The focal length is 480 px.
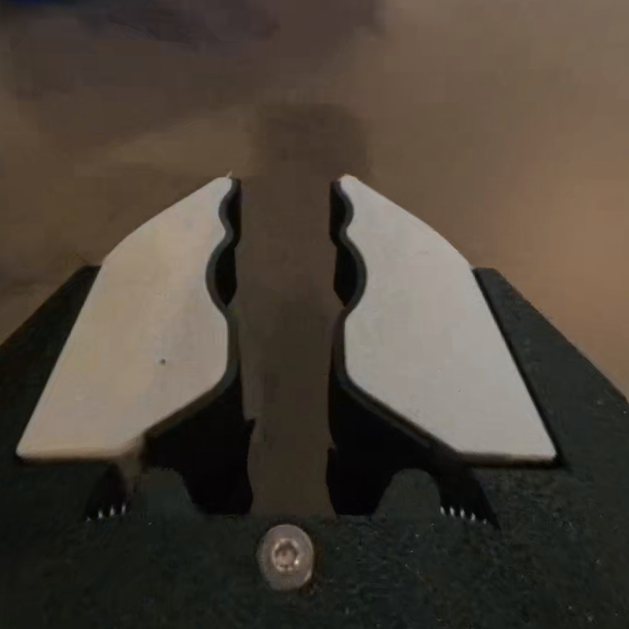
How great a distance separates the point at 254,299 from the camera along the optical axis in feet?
0.66

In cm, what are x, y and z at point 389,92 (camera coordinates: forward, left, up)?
(23.3, -3.8, 11.4)

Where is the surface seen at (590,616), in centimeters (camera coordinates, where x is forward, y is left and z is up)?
(5.2, -2.5, -2.6)

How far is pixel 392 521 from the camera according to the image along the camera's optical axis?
0.186ft

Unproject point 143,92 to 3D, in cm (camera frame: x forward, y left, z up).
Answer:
(23.4, 9.1, 11.8)

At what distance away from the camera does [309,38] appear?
244 mm

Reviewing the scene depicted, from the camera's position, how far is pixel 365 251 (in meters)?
0.10

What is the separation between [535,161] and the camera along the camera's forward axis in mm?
220

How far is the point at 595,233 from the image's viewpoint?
0.21 m

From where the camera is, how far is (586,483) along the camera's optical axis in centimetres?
6.5

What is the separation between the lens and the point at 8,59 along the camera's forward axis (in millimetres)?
242

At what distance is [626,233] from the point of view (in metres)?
0.21
